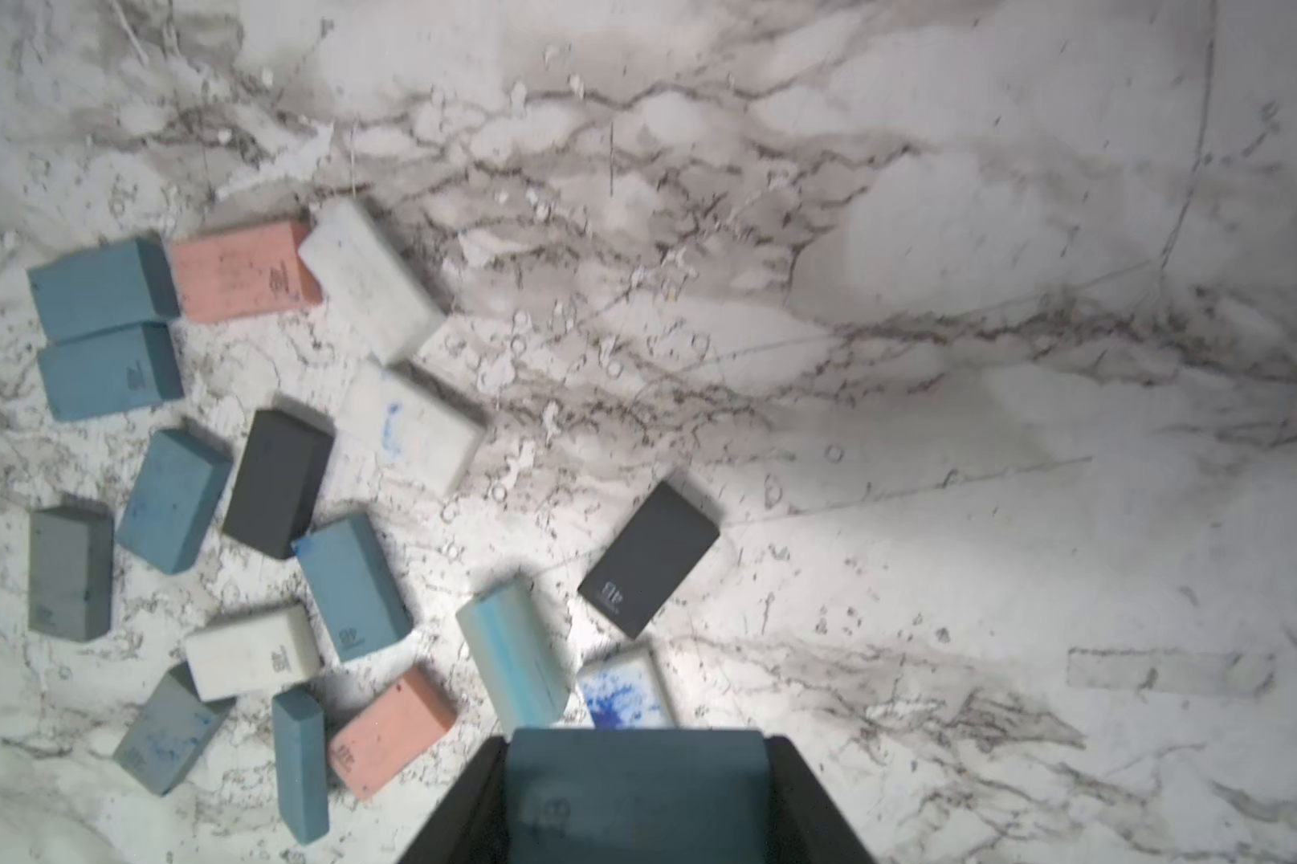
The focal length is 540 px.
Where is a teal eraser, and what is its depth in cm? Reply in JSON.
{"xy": [101, 289], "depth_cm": 18.6}
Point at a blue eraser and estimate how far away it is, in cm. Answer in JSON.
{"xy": [181, 479], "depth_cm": 19.1}
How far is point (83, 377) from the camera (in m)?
0.190
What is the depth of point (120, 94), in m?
0.187
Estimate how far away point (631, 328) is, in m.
0.177
